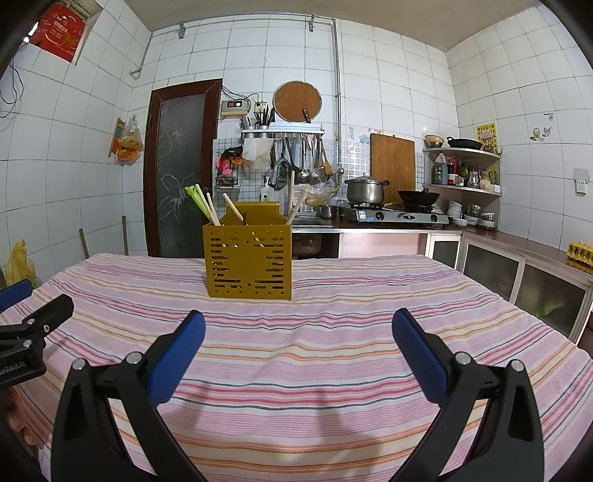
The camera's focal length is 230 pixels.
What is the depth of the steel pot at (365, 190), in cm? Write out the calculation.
Actual size ≈ 23.9 cm
Edge pixels: (346, 190), (384, 192)
Apparent size = √((384 - 346)² + (192 - 190)²) = 38 px
Depth = focal length · actual size / apparent size = 230 · 23.9 / 38 = 144.7 cm
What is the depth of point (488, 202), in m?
1.439
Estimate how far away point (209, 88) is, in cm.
143.1
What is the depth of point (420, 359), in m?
0.071
